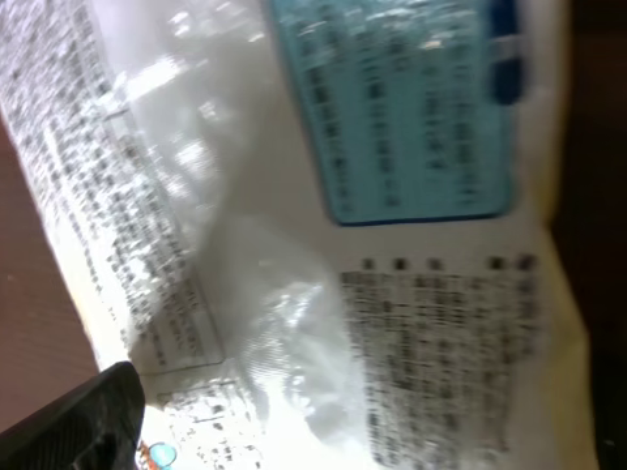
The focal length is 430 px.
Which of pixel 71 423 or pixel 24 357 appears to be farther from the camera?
pixel 24 357

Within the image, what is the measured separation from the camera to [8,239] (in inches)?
6.75

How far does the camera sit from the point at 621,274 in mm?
82

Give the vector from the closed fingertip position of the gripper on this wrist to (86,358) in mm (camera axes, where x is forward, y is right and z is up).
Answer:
(77, -95, -14)

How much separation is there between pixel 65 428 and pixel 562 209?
0.330 ft

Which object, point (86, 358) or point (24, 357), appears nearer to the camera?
point (86, 358)

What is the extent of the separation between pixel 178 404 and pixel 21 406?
6.00 inches

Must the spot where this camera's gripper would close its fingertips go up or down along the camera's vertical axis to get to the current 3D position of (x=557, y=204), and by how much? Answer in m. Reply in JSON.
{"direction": "up", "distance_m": 0.041}

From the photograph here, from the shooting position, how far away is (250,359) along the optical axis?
0.094 metres

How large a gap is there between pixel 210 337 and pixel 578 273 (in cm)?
8.1

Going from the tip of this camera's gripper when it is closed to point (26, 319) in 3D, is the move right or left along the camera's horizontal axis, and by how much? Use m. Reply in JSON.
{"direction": "left", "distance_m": 0.124}

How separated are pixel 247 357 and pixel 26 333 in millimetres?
141

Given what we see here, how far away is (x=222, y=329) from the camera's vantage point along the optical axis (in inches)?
3.75

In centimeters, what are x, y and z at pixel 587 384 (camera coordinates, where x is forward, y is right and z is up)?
(8.0, 5.4, -3.0)

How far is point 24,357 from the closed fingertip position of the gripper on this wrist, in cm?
16.5

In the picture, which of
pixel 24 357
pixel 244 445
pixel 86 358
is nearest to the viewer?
pixel 244 445

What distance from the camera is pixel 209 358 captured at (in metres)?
0.098

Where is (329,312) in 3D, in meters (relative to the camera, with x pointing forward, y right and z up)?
(0.087, 0.004, -0.016)

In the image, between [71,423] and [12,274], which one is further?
[12,274]

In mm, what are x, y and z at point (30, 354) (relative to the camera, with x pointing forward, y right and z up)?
(189, -122, -52)

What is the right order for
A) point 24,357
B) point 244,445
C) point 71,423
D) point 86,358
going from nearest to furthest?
point 71,423, point 244,445, point 86,358, point 24,357

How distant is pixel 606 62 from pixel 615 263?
0.039 meters

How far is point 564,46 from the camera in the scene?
76mm

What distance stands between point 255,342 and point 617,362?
7.2 centimetres

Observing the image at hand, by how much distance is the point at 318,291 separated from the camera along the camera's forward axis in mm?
88

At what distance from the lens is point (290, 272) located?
8.9 cm

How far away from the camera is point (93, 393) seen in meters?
0.081
